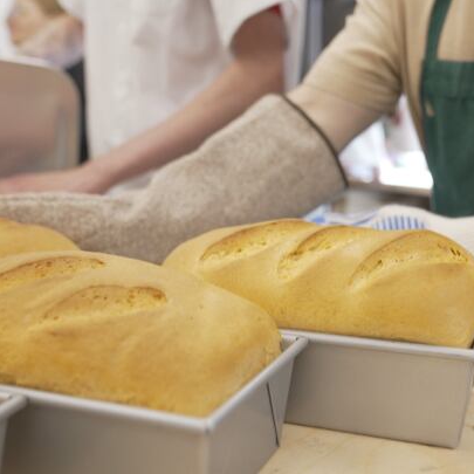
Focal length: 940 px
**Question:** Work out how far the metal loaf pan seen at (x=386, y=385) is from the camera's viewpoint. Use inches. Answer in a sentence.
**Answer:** Seen from the camera, the metal loaf pan seen at (x=386, y=385) lies at a depth of 24.9 inches.

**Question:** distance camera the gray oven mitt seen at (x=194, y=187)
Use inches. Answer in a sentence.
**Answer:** The depth of the gray oven mitt seen at (x=194, y=187) is 34.8 inches.

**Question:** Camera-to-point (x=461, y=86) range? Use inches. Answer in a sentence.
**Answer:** From where the picture was taken, point (x=461, y=86) is about 39.5 inches away.

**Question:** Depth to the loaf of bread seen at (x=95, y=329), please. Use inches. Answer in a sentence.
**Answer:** The camera is separated from the loaf of bread seen at (x=95, y=329) by 22.9 inches.

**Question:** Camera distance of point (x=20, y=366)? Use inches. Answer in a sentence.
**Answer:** The distance between the camera and point (x=20, y=366) comes out to 22.8 inches.

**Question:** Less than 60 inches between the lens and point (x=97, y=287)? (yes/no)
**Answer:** yes

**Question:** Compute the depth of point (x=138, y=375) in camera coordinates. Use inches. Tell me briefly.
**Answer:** The camera sees point (x=138, y=375) at a depth of 22.2 inches.

